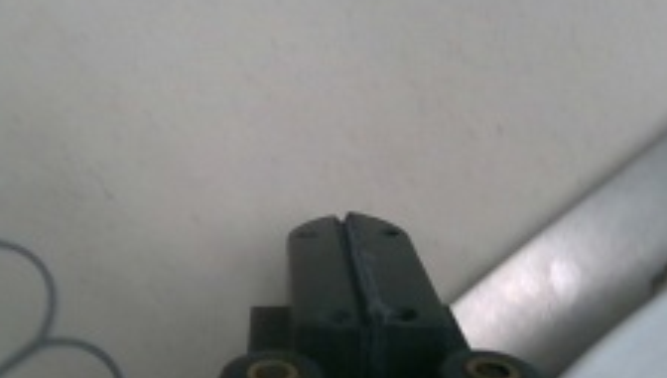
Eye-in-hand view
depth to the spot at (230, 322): 113 millimeters
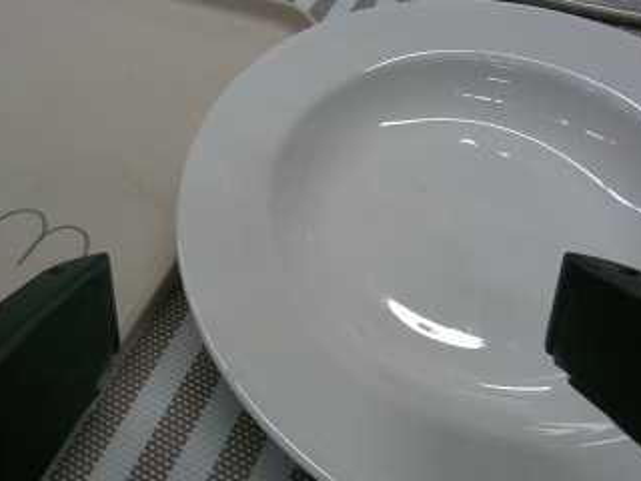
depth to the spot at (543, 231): 173 millimeters
